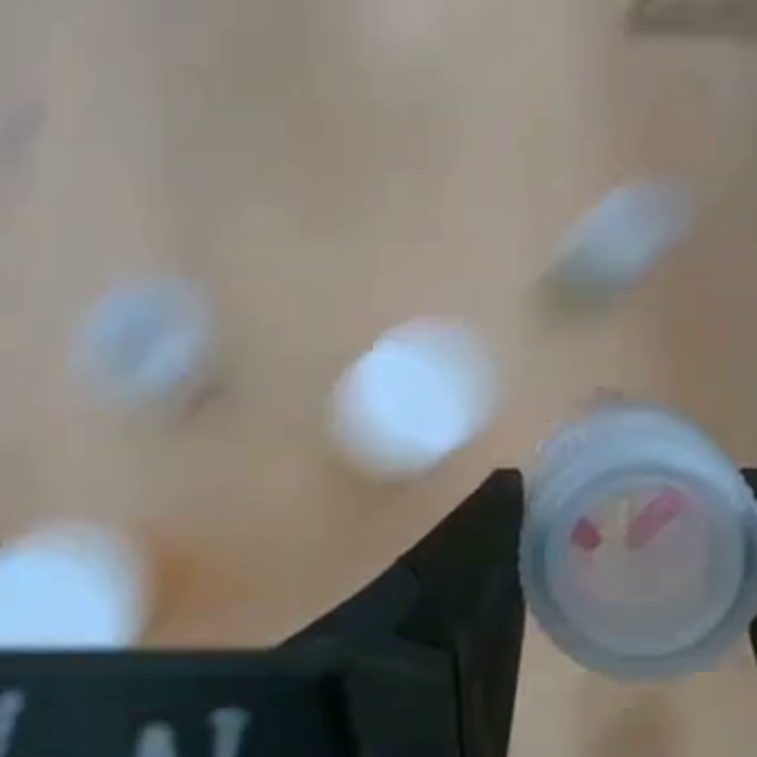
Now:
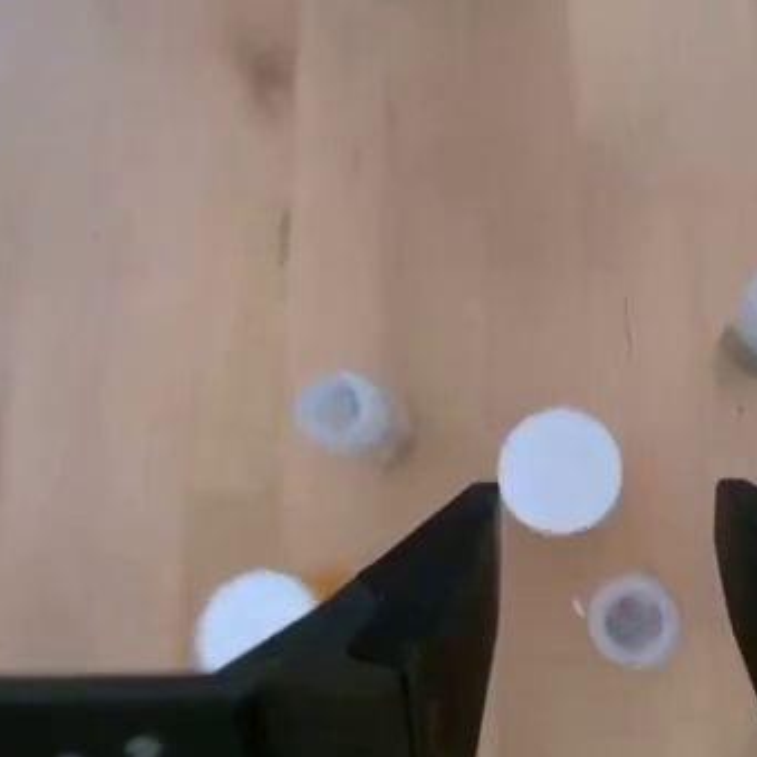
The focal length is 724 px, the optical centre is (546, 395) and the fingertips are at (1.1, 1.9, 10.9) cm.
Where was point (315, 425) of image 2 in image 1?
[99, 365]
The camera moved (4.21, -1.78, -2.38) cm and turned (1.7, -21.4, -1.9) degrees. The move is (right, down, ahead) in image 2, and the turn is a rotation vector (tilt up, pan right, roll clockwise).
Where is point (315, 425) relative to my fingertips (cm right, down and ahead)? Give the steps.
Same point in image 1: (99, 365)
Lens distortion: small
Corrected for the turn = (99, 365) rotated by (-1.7, 21.4, 1.9) degrees = (415, 381)
Disparity in x = 415 - 315 = 100 px
Pixels from centre = 415 - 546 = -131 px
Depth = (focal length · move right - pixels from centre · move ahead) / disparity = (724 · 4.21 - (-131) · (-2.38)) / 100 = (3048.04 - 311.78) / 100 = 2736.26 / 100 = 27.4 cm
Right of the camera = (x - centre x) · depth / focal length = (315 - 546) · 27.4 / 724 = -8.7 cm
Down from the camera = (y - centre y) · depth / focal length = (425 - 395) · 27.4 / 724 = 1.1 cm
From the fingertips = (right, down, depth) - fingertips = (-8.7, 1.1, 27.4) - (1.1, 1.9, 10.9) = (-9.8, -0.8, 16.5) cm
Between the fingers? no
